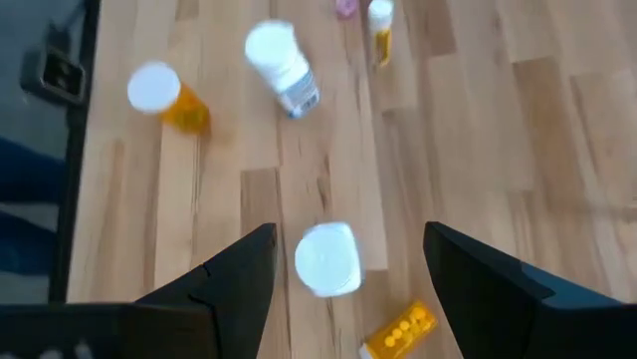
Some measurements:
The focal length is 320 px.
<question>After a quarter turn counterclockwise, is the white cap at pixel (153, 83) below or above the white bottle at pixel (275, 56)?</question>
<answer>Below</answer>
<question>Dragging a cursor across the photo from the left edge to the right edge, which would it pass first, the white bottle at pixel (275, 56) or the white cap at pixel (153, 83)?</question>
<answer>The white cap</answer>
